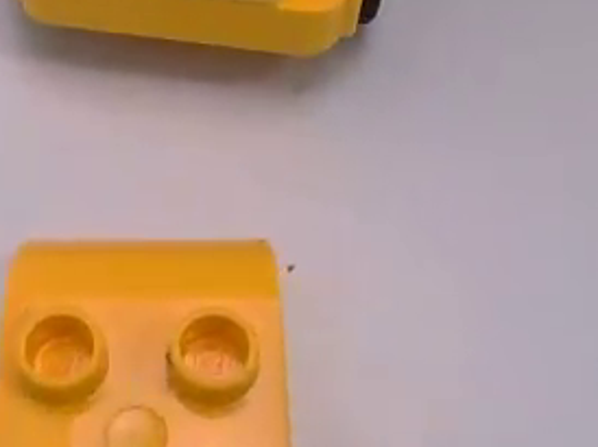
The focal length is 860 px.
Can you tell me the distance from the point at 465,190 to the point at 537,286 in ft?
0.06

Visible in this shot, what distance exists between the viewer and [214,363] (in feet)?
0.31

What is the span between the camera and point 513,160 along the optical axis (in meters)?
0.14

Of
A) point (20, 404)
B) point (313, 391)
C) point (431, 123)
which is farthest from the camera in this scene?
point (431, 123)

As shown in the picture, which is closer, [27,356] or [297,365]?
[27,356]

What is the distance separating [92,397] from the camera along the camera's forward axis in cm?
8.9

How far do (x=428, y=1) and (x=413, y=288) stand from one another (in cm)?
5.9

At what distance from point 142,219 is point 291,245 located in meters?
0.02

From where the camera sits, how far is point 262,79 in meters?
0.14

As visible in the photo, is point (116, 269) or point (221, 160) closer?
point (116, 269)

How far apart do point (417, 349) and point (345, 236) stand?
2.0 cm

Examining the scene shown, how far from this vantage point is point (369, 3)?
0.14 metres

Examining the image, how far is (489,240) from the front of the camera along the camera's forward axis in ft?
0.43

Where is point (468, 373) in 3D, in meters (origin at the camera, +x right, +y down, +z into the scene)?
(0.022, 0.020, 0.119)

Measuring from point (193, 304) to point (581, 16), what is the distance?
3.89 inches

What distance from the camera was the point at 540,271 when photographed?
12.9 centimetres

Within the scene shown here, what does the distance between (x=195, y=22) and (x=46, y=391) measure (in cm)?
6.4

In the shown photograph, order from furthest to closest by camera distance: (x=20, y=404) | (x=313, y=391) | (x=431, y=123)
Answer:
(x=431, y=123) > (x=313, y=391) > (x=20, y=404)

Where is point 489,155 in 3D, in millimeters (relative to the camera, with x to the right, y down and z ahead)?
(29, -11, 140)

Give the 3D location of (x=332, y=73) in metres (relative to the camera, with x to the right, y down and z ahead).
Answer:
(0.005, -0.025, 0.145)

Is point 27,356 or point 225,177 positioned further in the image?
point 225,177

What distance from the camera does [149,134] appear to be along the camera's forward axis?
0.14 m

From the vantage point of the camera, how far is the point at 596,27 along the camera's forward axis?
0.517 ft
